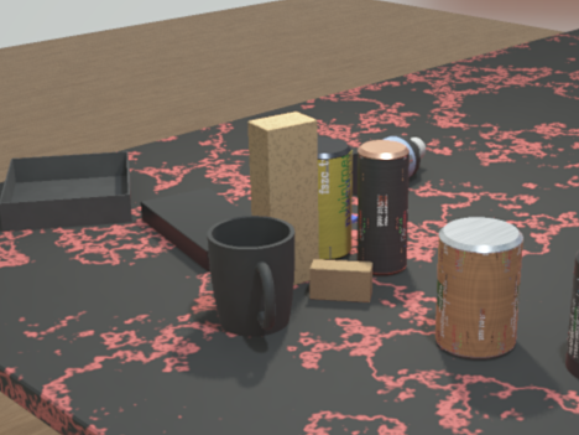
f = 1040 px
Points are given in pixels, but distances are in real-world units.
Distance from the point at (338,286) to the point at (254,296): 4.5 inches
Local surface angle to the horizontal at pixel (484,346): 90 deg
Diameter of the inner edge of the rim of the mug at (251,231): 2.9 inches
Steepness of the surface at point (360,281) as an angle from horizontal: 90 deg
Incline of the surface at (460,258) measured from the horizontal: 90 deg
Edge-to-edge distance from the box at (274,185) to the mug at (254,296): 0.9 inches
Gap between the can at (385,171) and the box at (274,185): 1.8 inches
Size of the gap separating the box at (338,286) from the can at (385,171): 1.5 inches
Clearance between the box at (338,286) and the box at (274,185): 0.8 inches
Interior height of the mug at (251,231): 3.4 inches
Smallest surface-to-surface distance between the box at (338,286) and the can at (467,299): 3.5 inches
